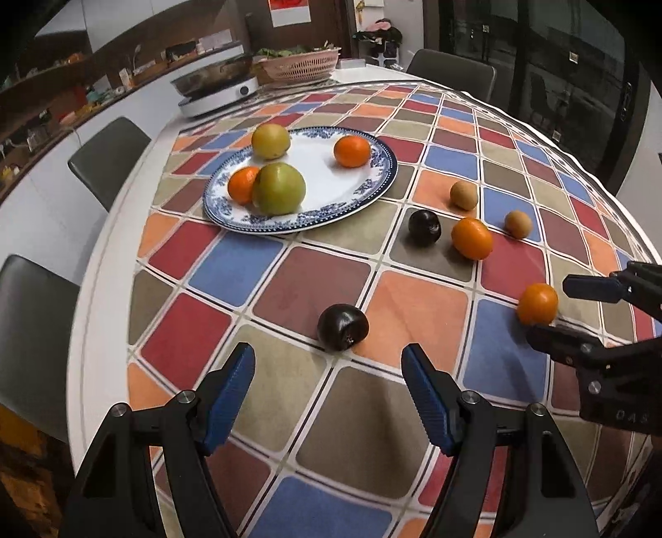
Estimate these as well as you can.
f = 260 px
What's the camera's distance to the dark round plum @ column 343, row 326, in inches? 5.4
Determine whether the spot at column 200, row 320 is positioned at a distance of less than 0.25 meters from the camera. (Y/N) Y
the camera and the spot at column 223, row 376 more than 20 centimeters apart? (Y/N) N
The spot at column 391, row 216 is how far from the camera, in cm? 21.1
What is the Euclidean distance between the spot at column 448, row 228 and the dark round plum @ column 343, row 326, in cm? 13.2
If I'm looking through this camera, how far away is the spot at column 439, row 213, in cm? 20.9
